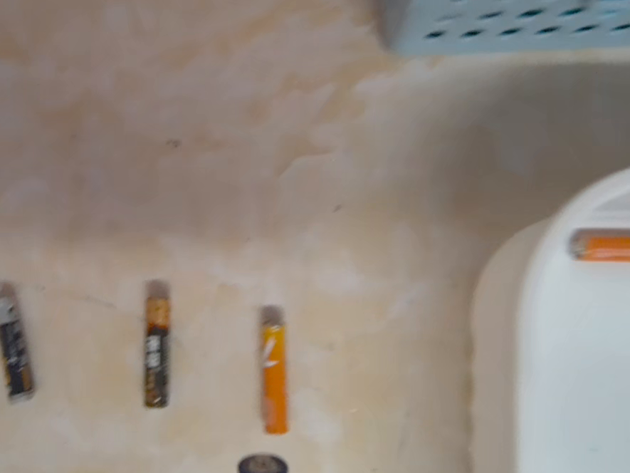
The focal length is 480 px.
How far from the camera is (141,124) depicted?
0.209 metres

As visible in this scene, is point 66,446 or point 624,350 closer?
point 66,446

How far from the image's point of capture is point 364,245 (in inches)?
8.46

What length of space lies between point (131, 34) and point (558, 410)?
24.2cm

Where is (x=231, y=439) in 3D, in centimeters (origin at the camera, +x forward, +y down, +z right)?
(20.3, 8.2, -3.7)

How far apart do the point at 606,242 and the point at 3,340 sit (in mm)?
255

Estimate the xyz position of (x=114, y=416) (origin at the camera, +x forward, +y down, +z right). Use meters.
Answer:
(0.199, 0.074, -0.088)

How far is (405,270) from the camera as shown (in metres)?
0.216

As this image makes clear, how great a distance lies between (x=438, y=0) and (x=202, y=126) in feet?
0.342

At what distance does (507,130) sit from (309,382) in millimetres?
135

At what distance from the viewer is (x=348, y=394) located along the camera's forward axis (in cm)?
20.9

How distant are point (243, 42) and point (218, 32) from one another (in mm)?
12

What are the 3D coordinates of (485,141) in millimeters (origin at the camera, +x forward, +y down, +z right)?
(223, -39, 73)

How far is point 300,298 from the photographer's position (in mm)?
211

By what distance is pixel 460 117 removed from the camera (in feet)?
0.732

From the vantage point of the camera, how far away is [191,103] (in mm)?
212

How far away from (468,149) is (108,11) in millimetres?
172

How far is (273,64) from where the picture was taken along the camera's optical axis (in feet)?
0.712

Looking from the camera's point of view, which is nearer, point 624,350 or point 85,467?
point 85,467

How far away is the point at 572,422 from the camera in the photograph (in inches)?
8.51
